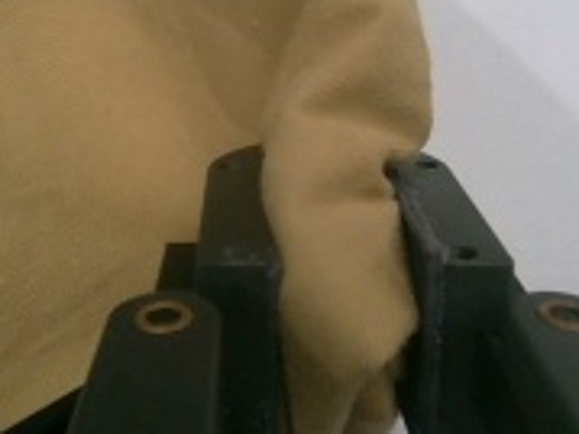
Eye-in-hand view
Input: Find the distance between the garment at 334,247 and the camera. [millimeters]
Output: 81 millimeters
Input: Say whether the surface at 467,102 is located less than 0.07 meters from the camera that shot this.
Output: no
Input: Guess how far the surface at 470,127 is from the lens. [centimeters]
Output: 15.2 centimeters
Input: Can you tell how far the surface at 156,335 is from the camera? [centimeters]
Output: 6.7 centimeters
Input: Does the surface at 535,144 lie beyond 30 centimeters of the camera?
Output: no
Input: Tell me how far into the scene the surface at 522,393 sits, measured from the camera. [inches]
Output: 2.6 inches
